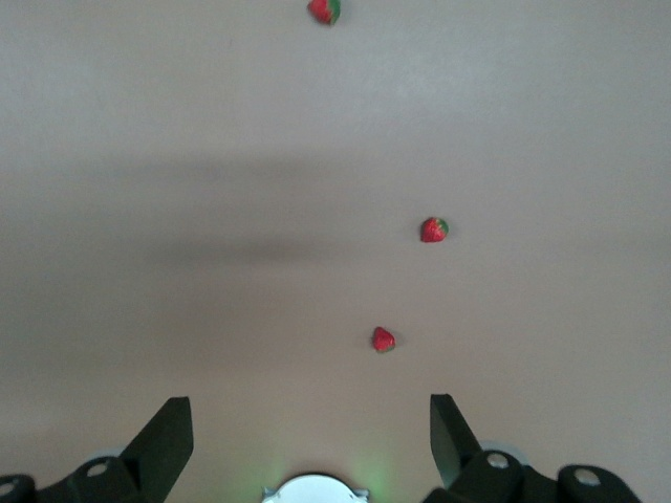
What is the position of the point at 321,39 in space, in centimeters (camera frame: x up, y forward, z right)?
(25.4, 47.8, -2.0)

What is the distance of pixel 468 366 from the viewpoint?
0.621 metres

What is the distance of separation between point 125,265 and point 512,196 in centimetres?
54.1

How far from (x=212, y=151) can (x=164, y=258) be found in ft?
0.549

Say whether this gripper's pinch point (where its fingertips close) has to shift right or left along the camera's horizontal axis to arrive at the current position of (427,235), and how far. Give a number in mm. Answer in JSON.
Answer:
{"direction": "right", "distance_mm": 130}

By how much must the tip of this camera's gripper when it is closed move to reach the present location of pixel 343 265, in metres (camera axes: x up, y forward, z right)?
(0.042, 0.406, 0.018)

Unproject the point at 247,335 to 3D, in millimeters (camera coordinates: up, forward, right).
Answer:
(-123, 605, -134)

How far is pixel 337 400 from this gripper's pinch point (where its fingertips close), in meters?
0.510

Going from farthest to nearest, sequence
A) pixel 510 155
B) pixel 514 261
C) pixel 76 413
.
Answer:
pixel 76 413 > pixel 514 261 > pixel 510 155

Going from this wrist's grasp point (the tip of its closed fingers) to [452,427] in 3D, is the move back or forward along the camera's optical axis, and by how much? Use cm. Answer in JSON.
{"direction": "back", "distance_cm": 4.1}

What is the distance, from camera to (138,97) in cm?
50.0

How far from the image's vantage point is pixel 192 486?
700 mm

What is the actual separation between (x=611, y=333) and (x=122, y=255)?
0.722 m

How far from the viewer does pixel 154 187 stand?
0.535 m

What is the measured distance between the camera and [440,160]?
522 millimetres

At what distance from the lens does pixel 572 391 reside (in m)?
0.634

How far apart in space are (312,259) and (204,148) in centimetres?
20.3

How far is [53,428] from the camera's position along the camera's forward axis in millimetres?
661

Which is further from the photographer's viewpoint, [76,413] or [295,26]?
[76,413]

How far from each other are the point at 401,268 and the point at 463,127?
0.667 feet

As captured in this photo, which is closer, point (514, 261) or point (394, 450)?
point (514, 261)

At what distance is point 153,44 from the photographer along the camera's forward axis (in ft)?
1.578

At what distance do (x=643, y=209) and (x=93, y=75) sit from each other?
2.385ft

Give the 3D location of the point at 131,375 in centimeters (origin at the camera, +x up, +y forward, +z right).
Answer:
(-19.1, 62.7, -32.2)

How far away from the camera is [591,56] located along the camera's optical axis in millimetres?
479

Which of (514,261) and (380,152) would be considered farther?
(514,261)

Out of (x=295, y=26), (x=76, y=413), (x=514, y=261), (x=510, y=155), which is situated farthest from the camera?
(x=76, y=413)
